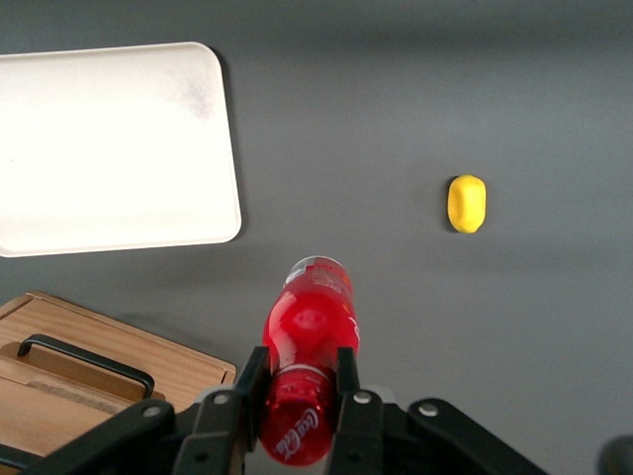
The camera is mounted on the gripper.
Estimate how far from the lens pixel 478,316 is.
Around 60.9 cm.

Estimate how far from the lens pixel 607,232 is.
Around 57.1 cm.

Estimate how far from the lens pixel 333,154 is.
Around 52.8 cm.

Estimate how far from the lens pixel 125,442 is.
Around 9.1 cm.

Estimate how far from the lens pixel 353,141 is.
Around 52.2 cm.

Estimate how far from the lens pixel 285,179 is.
Around 53.7 cm.

